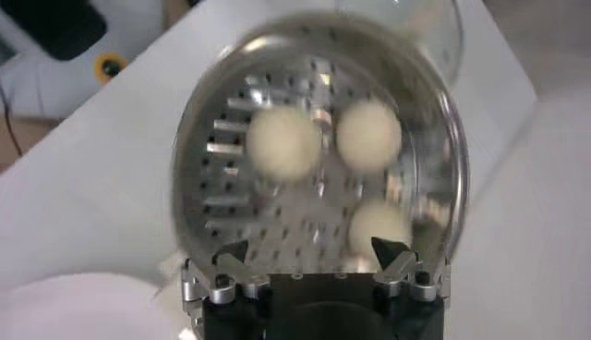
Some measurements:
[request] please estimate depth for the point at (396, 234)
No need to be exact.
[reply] 326 mm
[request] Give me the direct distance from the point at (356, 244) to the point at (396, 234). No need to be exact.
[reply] 44 mm
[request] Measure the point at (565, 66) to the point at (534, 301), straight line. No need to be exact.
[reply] 603 mm
